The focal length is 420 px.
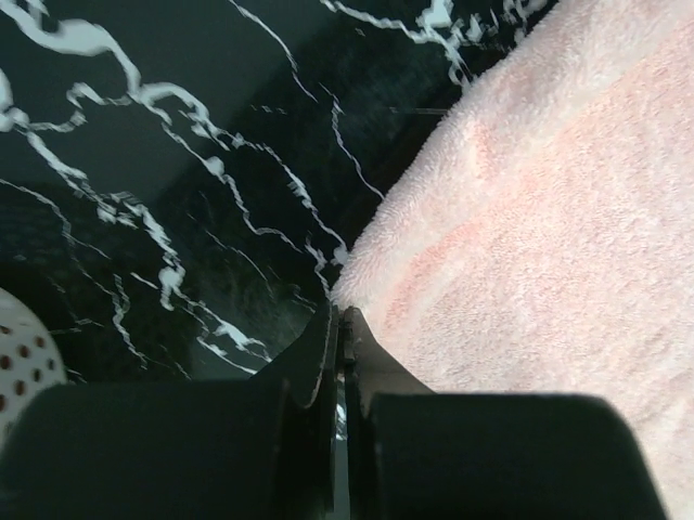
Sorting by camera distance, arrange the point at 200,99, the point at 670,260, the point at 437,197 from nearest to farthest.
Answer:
the point at 437,197, the point at 200,99, the point at 670,260

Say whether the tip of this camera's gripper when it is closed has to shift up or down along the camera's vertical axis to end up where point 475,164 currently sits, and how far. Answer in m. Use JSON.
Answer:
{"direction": "up", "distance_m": 0.055}

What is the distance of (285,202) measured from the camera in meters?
0.187

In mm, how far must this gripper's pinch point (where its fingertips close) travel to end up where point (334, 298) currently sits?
8

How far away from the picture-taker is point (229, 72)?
0.172 metres

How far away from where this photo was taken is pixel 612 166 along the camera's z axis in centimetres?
17.9

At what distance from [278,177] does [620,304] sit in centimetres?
17.2

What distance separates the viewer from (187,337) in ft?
0.668

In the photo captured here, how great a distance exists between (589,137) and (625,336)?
10.2cm

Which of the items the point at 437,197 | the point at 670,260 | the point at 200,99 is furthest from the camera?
the point at 670,260

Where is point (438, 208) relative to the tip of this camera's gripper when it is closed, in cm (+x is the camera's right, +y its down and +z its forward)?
(3.5, -3.9, 0.4)

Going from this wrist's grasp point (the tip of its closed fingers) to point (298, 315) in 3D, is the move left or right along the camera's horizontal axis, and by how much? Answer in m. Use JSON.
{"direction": "left", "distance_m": 0.022}

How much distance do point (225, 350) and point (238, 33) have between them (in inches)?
5.56

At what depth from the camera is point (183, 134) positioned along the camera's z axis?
0.178 m

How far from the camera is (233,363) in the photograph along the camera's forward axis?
0.208m

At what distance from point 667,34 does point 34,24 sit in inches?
9.76

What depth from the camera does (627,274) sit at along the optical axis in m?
0.196

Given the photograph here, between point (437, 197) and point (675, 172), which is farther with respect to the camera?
point (675, 172)

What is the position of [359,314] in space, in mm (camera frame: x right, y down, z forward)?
(3, 16, 131)

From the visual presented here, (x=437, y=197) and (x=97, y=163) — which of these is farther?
(x=97, y=163)

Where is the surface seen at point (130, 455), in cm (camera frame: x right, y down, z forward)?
(-1.6, 1.4, 3.0)

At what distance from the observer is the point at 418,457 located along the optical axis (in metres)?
0.030

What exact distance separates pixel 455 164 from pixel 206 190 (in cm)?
10.6

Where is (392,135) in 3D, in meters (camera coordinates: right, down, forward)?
(0.019, -0.055, 0.181)

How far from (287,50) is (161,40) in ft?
0.167

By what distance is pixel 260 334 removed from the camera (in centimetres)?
20.4

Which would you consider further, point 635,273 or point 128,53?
point 635,273
